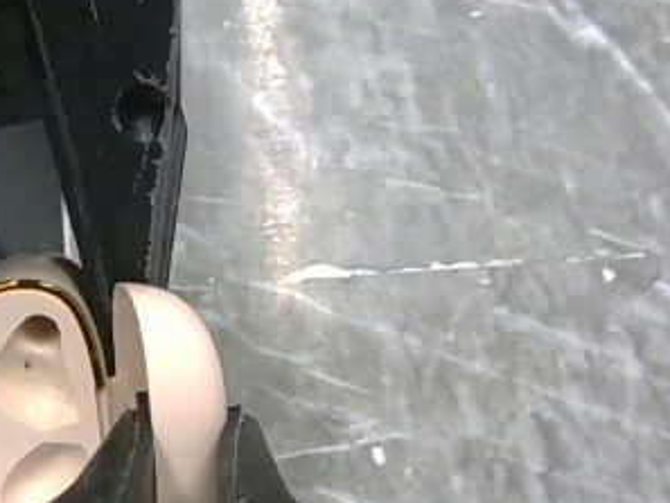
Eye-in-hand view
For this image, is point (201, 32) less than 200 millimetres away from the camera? nope
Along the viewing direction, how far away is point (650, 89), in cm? 46.9
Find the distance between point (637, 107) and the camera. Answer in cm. 46.6
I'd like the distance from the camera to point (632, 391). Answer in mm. 435
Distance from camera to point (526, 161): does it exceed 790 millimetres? nope
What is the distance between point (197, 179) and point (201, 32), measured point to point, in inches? 2.8
